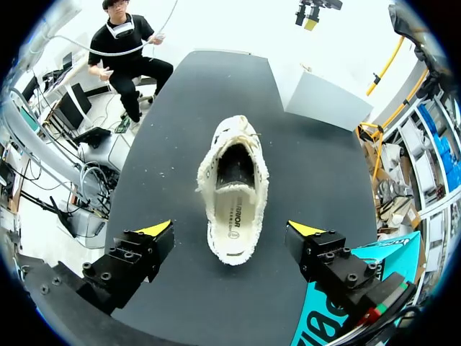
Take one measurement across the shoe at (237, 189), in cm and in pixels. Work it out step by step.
Real size ≈ 8.6 cm
Opposite edges: (197, 188), (267, 191)
Size in the image = √((267 − 197)² + (191 − 188)²) = 70 px
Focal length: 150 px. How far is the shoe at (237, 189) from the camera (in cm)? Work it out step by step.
Distance from the camera = focal length × real size ÷ size in the image = 150 × 8.6 ÷ 70 = 18.4 cm
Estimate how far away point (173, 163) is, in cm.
28.7
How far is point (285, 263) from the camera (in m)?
0.228
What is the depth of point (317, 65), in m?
0.463
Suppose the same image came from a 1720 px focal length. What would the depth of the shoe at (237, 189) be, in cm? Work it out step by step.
Distance from the camera = focal length × real size ÷ size in the image = 1720 × 8.6 ÷ 70 = 211.3 cm
